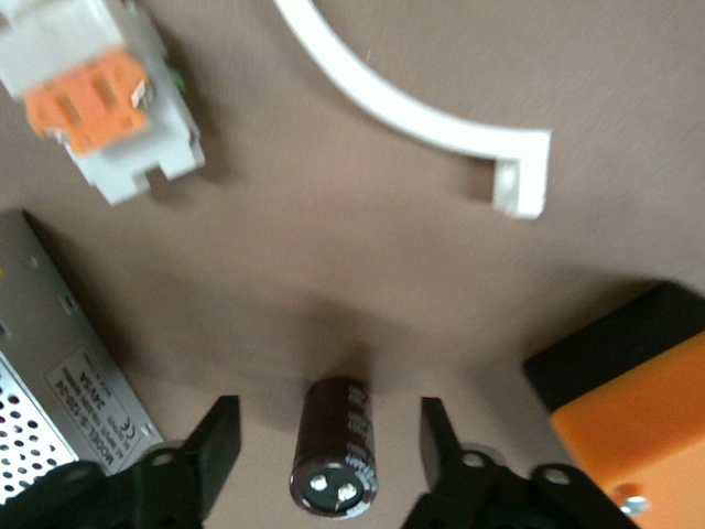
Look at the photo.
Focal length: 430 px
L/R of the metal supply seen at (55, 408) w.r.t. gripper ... left
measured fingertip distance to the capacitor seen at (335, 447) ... 0.9in
